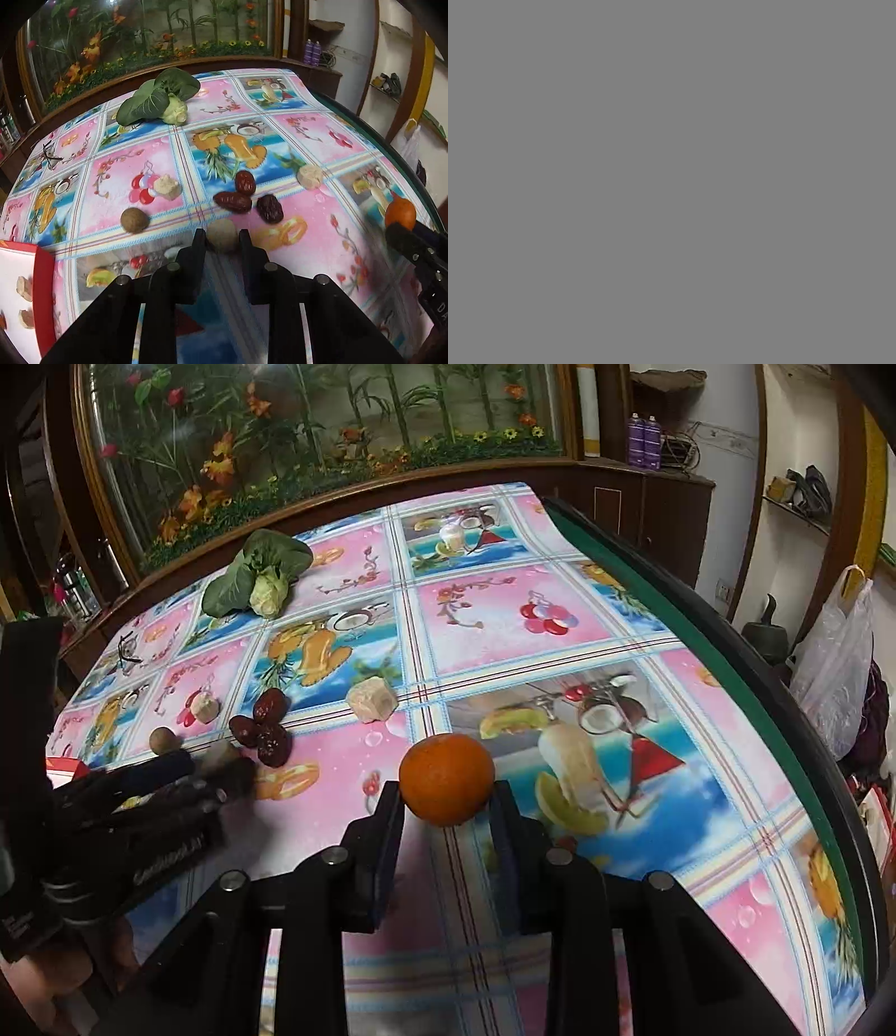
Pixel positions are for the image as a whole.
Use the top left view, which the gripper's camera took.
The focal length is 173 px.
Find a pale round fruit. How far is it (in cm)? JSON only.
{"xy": [222, 236], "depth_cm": 11.5}
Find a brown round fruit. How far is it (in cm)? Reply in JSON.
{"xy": [134, 221], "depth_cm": 11.9}
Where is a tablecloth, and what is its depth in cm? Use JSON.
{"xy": [308, 134], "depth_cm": 21.8}
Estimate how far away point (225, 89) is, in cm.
29.6
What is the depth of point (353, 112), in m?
0.984
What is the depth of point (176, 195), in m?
0.148
